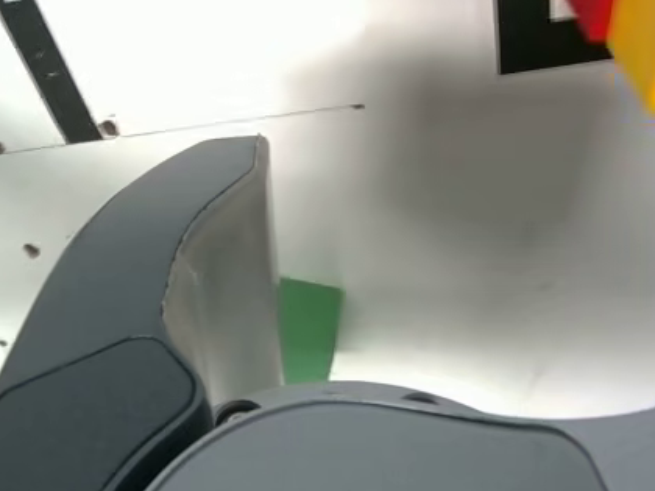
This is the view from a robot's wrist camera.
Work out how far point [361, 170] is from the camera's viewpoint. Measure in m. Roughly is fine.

It's about 0.26 m away.

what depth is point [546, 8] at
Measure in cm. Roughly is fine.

Depth: 21 cm.

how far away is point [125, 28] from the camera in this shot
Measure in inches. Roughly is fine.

Approximately 9 in.

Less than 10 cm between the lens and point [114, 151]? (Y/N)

N

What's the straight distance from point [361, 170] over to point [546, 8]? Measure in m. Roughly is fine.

Roughly 0.09 m.

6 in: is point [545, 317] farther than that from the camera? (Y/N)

Y

